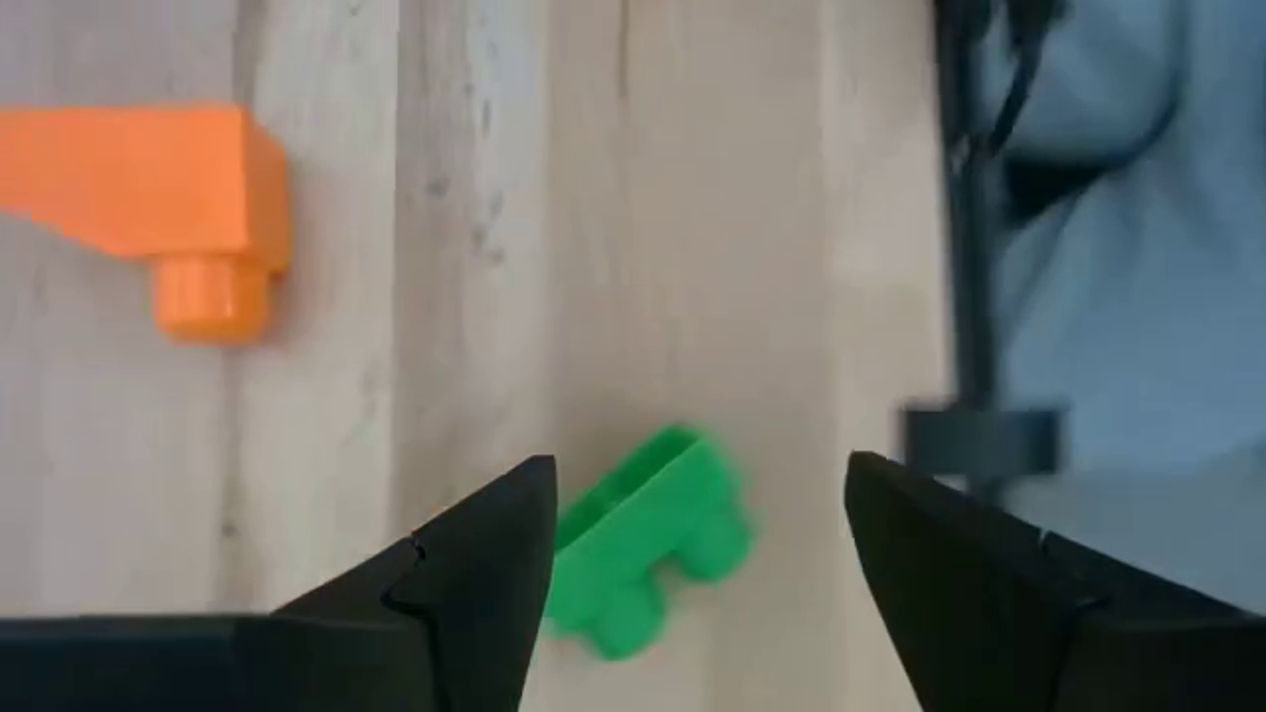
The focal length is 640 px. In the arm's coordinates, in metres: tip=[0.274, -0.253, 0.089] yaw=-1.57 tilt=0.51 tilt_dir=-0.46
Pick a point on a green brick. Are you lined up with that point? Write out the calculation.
Green brick: at (643, 538)
Spot straight below the gripper: (600, 455)
Gap right in the image ≈ 0.006 m
Gap up in the image ≈ -0.020 m
Image right, in the arm's axes = (cos(yaw), sin(yaw)) = (cos(-1.57), sin(-1.57)) = (0.001, -1.000)
Image up, in the arm's axes = (-sin(yaw), cos(yaw)) = (1.000, 0.001)
Move = gap right · image right + gap up · image up = 0.006 · (0.001, -1.000) + (-0.020) · (1.000, 0.001) = (-0.020, -0.006) m
Target = tip + move = (0.274, -0.253) + (-0.020, -0.006) = (0.254, -0.259) m
Length of the move = √((-0.020)² + (-0.006)²) = 0.021 m
Lined up (within 0.02 m)? 0.021 ≥ 0.02, so no
